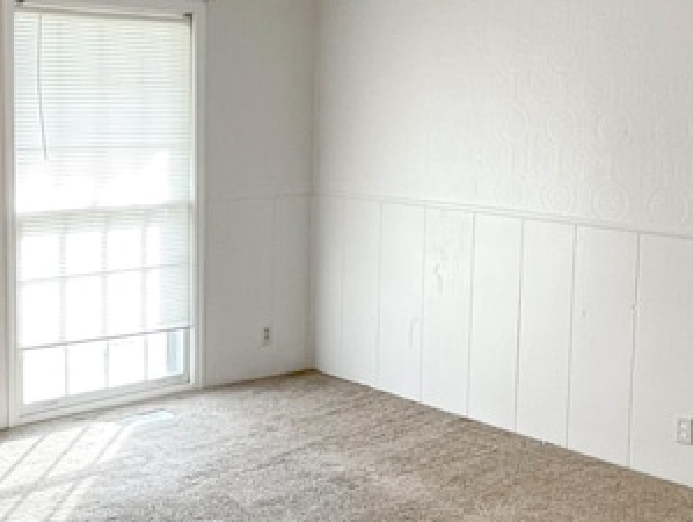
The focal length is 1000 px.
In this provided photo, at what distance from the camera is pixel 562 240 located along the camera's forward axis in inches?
186

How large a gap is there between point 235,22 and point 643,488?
3126 mm

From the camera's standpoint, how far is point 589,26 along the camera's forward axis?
454 cm

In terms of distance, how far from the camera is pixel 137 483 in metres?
4.21

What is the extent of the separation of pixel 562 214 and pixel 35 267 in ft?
8.32

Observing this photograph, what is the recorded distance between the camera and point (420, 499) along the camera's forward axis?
164 inches

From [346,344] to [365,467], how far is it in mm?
1470

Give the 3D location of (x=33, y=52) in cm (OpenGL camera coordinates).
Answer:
(-149, 100, -467)

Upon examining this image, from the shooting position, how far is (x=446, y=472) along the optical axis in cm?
450

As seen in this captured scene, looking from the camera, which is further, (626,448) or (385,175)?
(385,175)

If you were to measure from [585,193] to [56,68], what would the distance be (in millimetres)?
2573

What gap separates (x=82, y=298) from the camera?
199 inches

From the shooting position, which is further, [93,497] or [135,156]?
[135,156]

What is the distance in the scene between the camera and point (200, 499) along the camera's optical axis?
406 centimetres

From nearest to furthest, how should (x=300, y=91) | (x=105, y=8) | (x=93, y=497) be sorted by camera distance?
(x=93, y=497)
(x=105, y=8)
(x=300, y=91)

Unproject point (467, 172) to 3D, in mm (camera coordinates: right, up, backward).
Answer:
(610, 452, -5129)

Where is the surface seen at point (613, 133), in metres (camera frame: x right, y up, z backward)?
(1.18, 0.57, -4.51)

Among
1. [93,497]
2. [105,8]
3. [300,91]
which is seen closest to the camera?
[93,497]

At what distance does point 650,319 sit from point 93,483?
8.17 feet

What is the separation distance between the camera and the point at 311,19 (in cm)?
579

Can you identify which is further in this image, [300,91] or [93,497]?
[300,91]

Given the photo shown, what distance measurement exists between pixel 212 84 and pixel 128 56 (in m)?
0.52

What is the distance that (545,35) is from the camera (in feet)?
15.5
